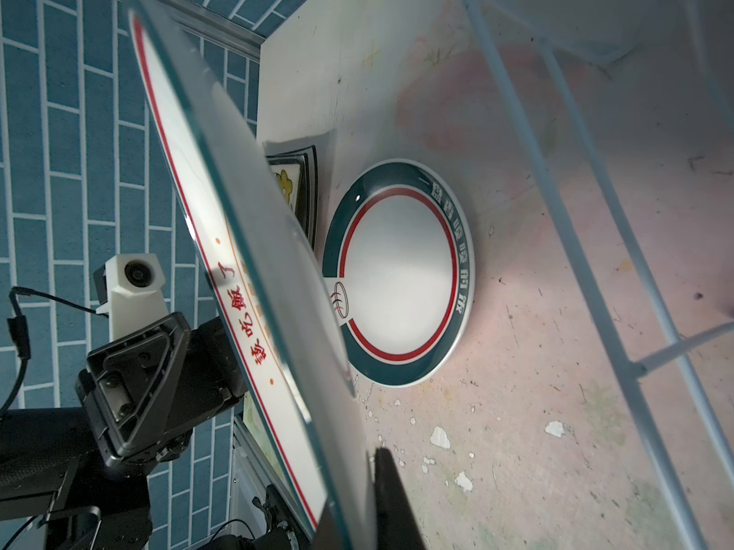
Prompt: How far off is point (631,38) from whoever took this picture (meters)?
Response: 0.182

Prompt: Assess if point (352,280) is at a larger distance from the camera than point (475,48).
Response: Yes.

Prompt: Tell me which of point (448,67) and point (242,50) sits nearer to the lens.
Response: point (448,67)

